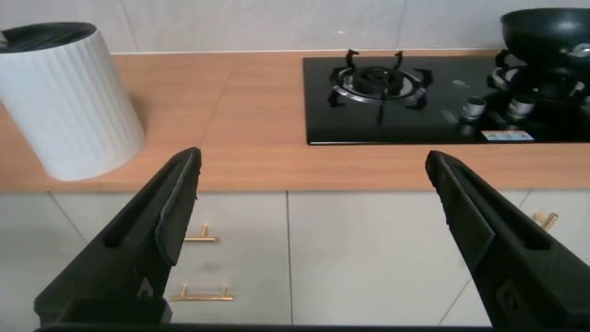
**please estimate depth for the spot at (471, 47)
Answer in millimeters. Number only.**
915

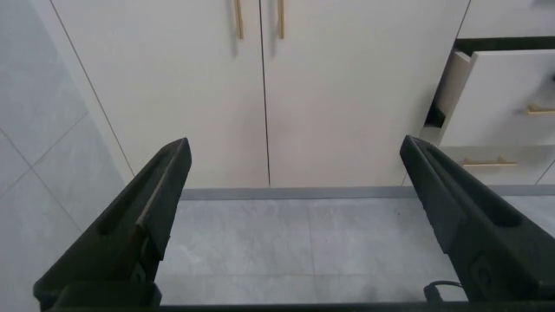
**please estimate depth for the spot at (251, 203)
Answer in millimeters. Number only.**
1038

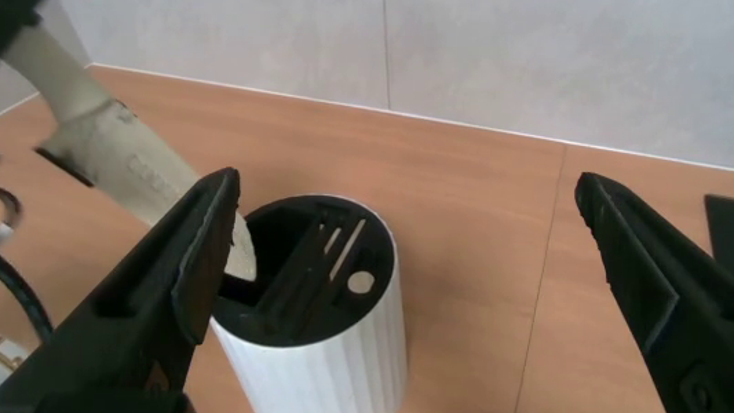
**please estimate depth for the spot at (384, 127)
Answer in millimeters. Number only.**
828

